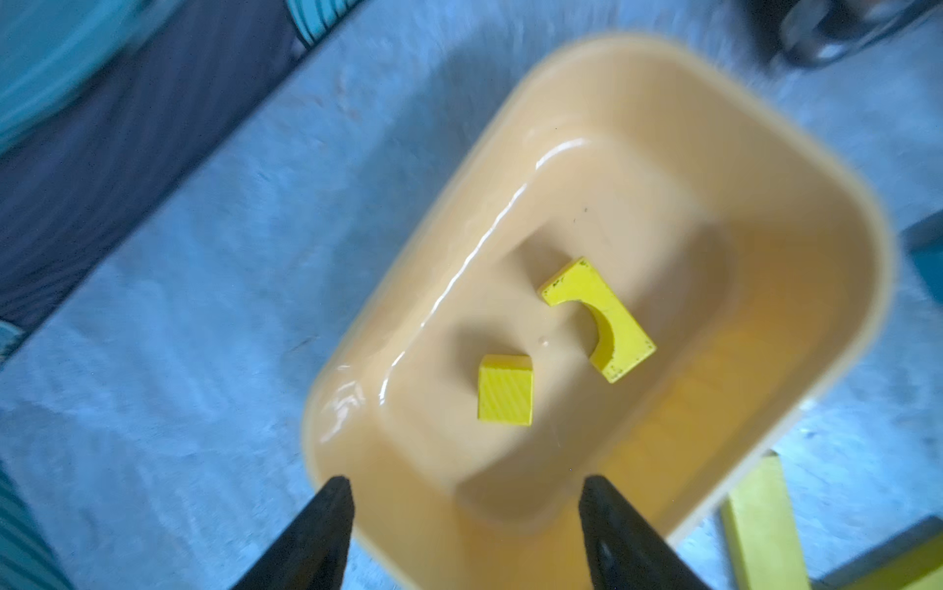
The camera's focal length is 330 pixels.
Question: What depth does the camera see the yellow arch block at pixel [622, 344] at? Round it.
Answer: about 17 cm

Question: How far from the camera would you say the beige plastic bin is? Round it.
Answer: about 21 cm

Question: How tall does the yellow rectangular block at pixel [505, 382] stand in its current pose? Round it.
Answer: about 3 cm

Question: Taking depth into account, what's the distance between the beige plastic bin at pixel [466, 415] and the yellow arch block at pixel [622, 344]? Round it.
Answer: about 10 cm

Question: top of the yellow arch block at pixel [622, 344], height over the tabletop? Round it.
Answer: about 3 cm

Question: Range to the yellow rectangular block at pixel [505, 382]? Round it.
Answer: about 18 cm

